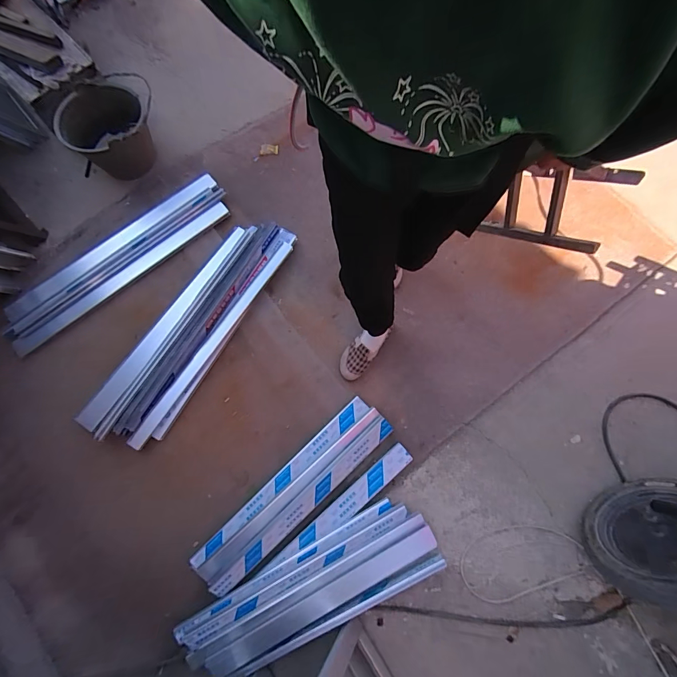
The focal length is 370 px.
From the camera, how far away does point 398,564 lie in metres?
1.061

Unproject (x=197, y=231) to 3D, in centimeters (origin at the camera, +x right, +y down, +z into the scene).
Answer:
(-53.0, -40.1, 138.8)

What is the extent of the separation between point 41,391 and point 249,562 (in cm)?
90.3

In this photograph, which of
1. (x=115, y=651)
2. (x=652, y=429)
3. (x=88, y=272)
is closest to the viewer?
(x=115, y=651)

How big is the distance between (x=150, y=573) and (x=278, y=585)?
385mm

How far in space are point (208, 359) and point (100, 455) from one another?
0.472 m

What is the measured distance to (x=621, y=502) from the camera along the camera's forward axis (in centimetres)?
107.0

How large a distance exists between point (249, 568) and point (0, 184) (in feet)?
5.475

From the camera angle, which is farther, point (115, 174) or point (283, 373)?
point (115, 174)

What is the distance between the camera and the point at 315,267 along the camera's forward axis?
134.3cm

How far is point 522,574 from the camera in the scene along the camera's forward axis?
3.557ft

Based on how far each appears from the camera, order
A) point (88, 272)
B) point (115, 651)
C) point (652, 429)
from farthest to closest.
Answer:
1. point (88, 272)
2. point (652, 429)
3. point (115, 651)

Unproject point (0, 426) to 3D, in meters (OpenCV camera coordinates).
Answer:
(-1.133, 0.296, 1.238)

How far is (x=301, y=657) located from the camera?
1023 mm

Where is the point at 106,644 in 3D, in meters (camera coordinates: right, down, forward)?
(-0.642, 0.847, 1.023)

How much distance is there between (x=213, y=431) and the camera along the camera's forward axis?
121.8cm

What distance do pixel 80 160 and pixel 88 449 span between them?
110.4cm

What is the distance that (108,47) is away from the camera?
1556 mm

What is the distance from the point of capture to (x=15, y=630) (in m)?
1.106

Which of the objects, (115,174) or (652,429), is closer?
(652,429)

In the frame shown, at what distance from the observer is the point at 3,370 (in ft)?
4.157

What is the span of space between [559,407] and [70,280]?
5.825 ft

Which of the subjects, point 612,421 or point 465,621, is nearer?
point 465,621
